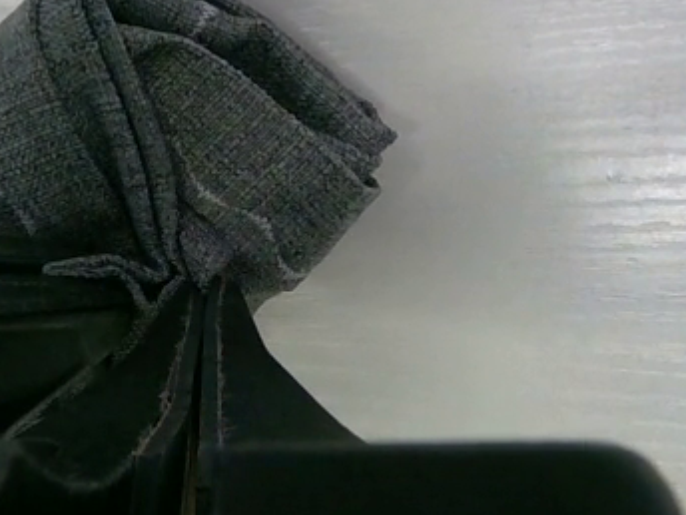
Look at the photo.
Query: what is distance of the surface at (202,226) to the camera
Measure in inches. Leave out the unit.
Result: 5.6
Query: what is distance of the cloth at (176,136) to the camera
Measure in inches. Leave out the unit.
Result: 5.5
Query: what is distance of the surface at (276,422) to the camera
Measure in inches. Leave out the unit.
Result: 3.3
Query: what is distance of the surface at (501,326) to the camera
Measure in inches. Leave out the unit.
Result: 6.9
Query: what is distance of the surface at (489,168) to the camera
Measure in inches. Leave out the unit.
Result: 6.4
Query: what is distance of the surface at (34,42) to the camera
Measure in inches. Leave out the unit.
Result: 5.3
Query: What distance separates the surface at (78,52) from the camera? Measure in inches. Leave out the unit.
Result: 5.2
